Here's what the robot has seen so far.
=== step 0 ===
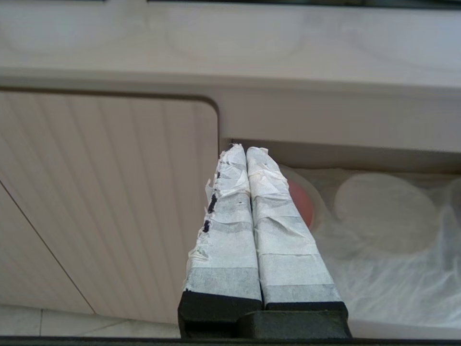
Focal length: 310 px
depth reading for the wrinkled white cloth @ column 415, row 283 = 0.71 m
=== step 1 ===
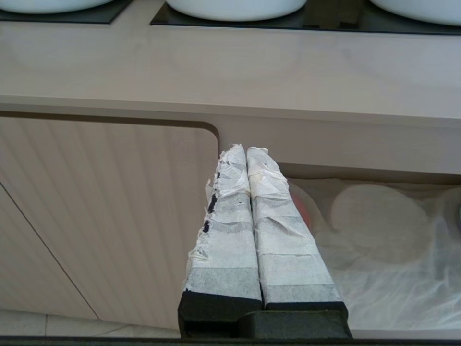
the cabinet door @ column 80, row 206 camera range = 0.58 m
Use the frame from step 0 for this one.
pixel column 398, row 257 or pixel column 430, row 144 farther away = pixel column 398, row 257
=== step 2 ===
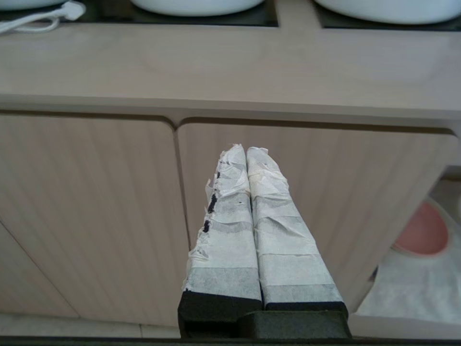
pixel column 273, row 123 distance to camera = 0.44 m
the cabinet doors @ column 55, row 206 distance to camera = 0.60 m
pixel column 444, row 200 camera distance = 0.89 m
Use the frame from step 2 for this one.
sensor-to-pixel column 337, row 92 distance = 0.44 m
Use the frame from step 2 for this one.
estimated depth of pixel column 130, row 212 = 0.60 m
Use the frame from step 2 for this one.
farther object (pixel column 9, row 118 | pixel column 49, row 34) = pixel column 49, row 34
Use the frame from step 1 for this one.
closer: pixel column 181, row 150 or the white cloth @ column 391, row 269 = pixel column 181, row 150
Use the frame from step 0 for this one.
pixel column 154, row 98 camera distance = 0.41 m
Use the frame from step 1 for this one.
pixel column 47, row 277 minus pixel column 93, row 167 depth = 0.31 m
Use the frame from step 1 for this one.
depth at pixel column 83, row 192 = 0.55 m
